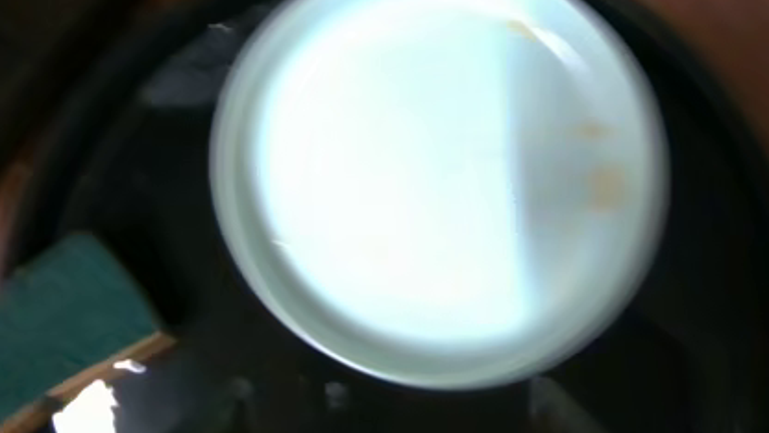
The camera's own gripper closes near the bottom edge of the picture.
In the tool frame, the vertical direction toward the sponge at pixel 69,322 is down.
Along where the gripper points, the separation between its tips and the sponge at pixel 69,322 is 120 mm.
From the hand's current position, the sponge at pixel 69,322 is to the left.
